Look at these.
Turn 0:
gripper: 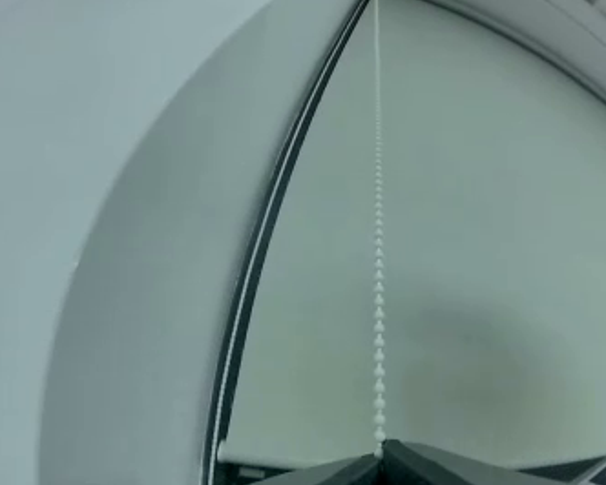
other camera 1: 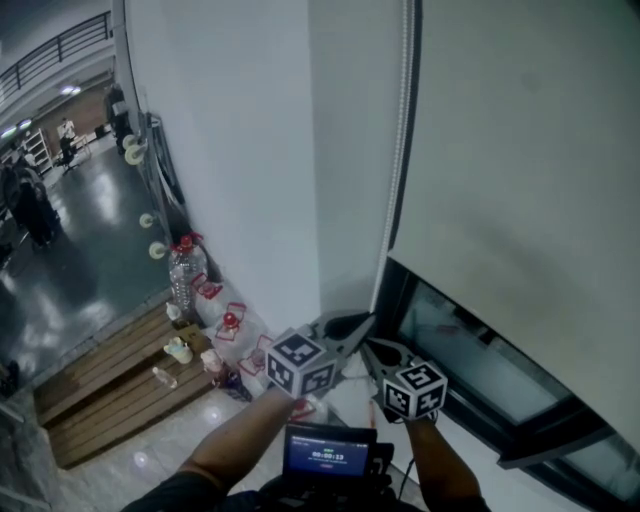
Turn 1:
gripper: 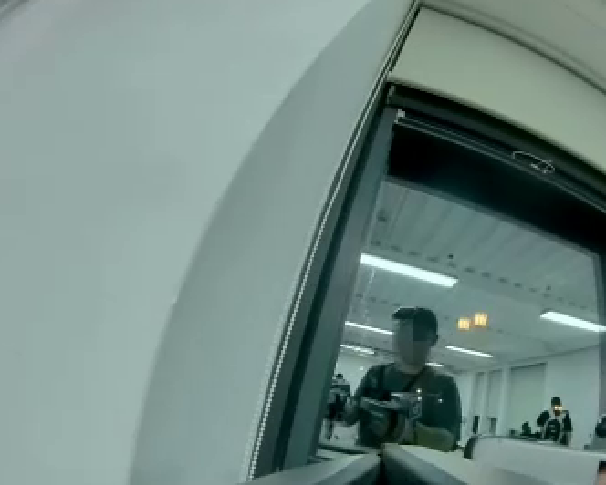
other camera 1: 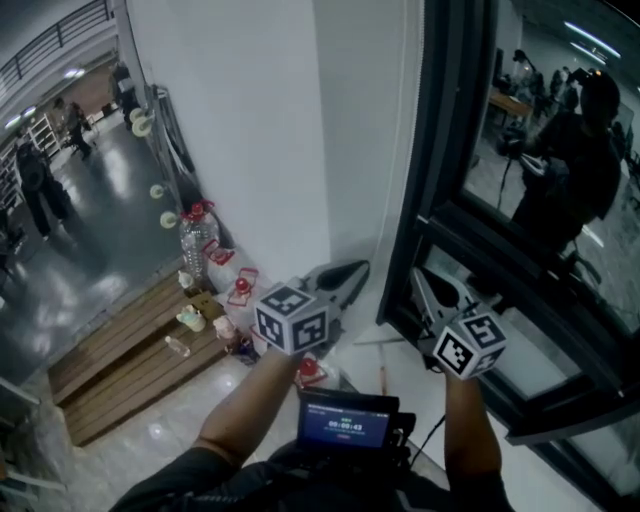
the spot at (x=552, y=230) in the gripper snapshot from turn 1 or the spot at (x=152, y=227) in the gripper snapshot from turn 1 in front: spot at (x=152, y=227) in the gripper snapshot from turn 1
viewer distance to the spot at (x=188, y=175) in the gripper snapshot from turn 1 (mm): 168
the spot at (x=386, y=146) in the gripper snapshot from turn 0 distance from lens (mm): 427
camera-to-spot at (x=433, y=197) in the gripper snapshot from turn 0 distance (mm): 382
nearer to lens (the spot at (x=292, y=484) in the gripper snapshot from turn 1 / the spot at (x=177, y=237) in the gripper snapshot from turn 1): spot at (x=292, y=484) in the gripper snapshot from turn 1
